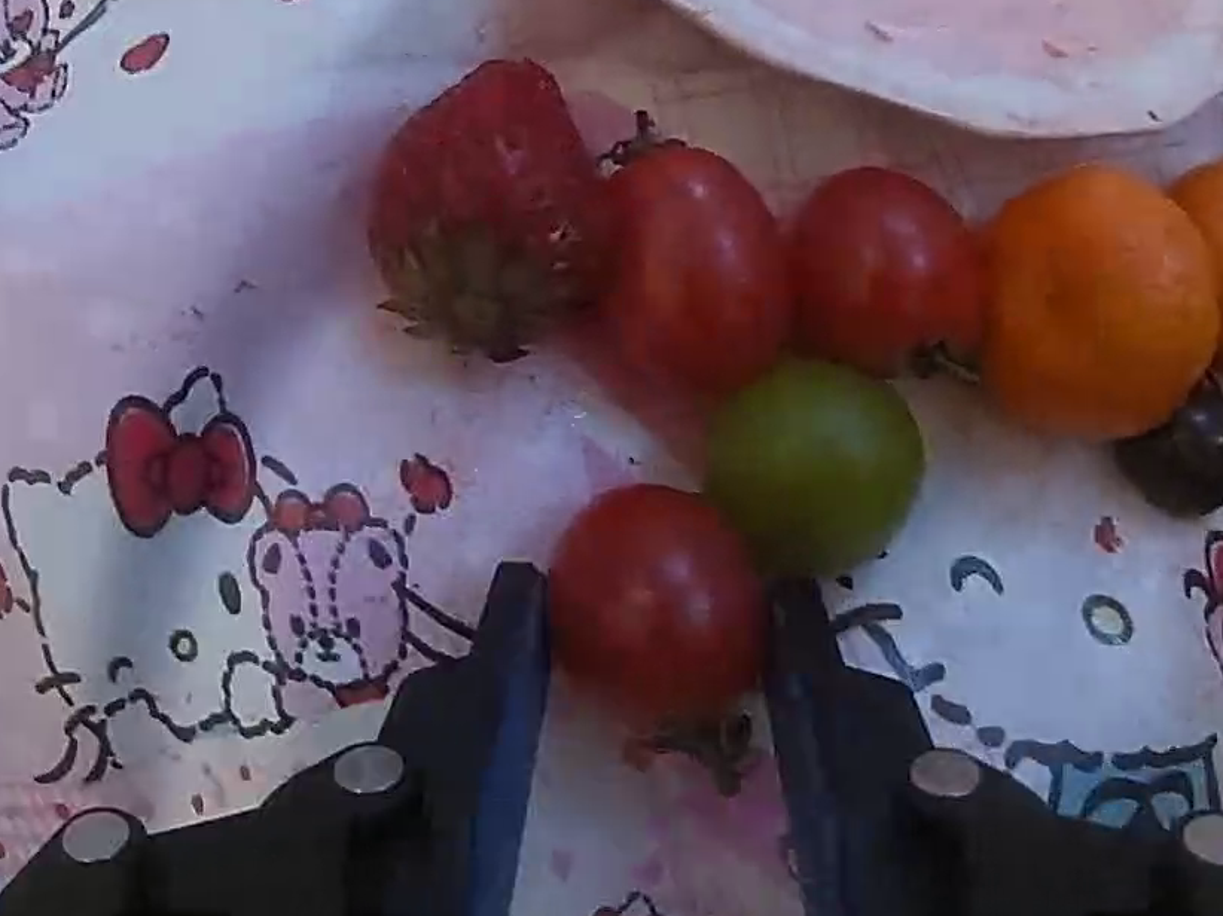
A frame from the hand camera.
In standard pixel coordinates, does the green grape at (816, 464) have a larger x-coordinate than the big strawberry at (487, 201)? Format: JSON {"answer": "yes"}
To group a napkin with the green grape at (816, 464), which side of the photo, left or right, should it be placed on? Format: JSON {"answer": "right"}
